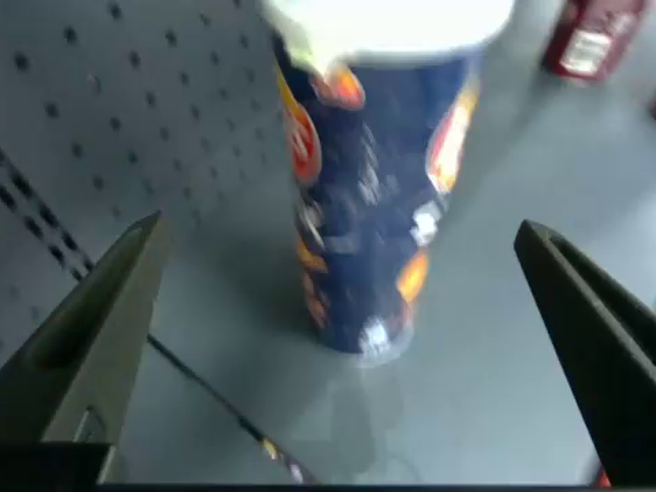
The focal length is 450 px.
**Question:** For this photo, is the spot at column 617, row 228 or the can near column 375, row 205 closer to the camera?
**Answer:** The can near column 375, row 205

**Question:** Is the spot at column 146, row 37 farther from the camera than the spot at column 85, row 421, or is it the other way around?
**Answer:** The spot at column 146, row 37

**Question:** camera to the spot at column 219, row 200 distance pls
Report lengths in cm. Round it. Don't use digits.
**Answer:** Thirty-six centimetres

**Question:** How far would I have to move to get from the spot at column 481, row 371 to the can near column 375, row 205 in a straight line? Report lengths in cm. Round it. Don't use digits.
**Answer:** Sixteen centimetres

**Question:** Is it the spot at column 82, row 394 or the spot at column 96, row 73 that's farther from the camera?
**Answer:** The spot at column 96, row 73

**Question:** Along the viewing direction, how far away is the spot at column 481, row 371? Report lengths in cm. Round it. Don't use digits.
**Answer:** Twenty-seven centimetres

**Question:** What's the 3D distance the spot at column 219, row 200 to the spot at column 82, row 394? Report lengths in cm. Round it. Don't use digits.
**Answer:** Twenty-nine centimetres

